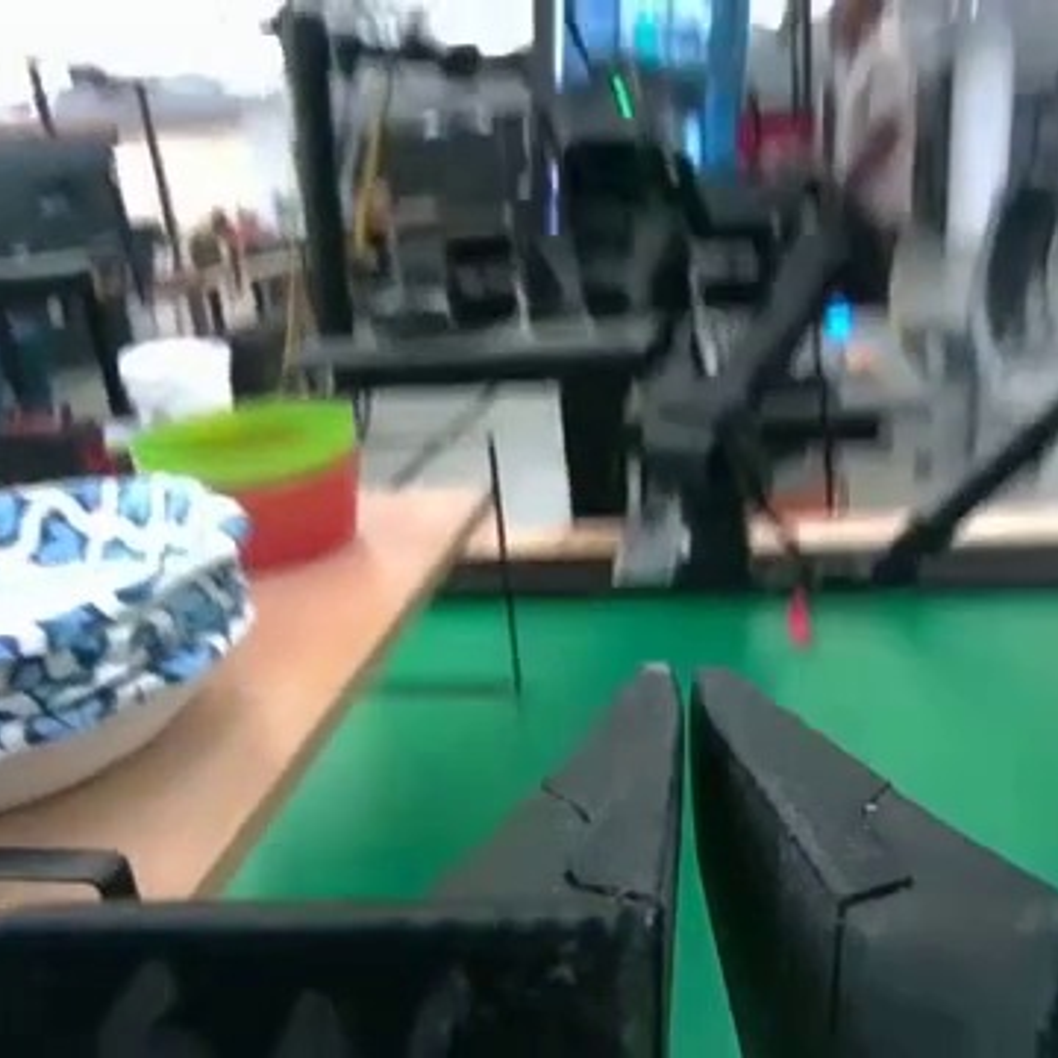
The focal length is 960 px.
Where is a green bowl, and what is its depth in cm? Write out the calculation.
Pixel: (277, 439)
Opposite edges: (156, 469), (353, 420)
Span in pixels = √((353 − 156)² + (469 − 420)²) = 203 px
Actual span ≈ 10.6 cm
Depth = focal length × actual span / span in pixels = 960 × 10.6 / 203 = 50.1 cm
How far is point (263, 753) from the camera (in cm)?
33.6
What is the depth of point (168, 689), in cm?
31.1
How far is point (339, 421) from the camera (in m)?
0.538
